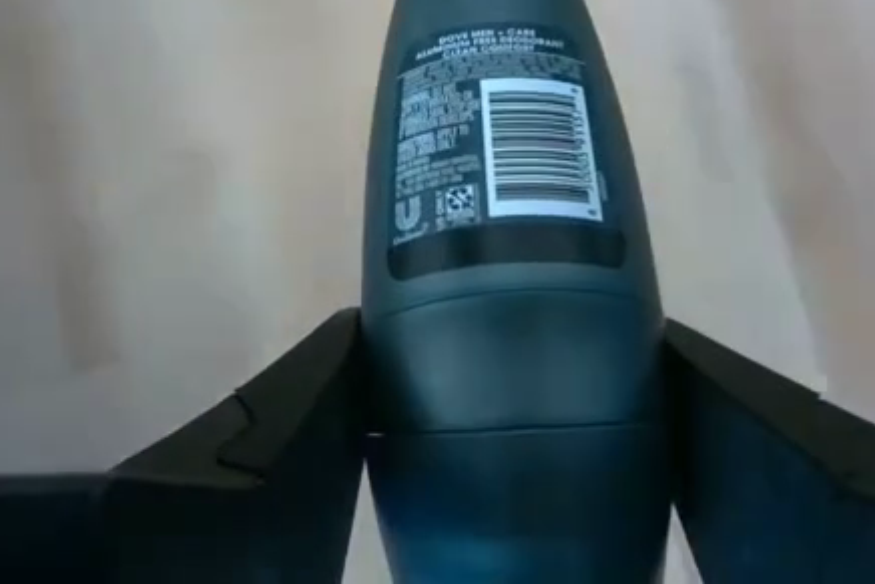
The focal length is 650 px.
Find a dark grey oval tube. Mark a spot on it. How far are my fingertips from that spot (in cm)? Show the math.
Where the fingertips would meet: pixel (507, 343), depth: about 11.0 cm
Dark grey oval tube: pixel (510, 296), depth: about 8.1 cm
Ahead = object depth - fingertip depth = 8.1 - 11.0 = -2.9 cm
Right of the fingertips: about -0.2 cm
Down from the fingertips: about -1.1 cm
Distance = sqrt(ahead^2 + right^2 + down^2) = sqrt((-2.9)^2 + (-0.2)^2 + (-1.1)^2) = 3.1 cm
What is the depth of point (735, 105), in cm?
16.3
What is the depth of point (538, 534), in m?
0.08
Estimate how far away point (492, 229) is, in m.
0.08
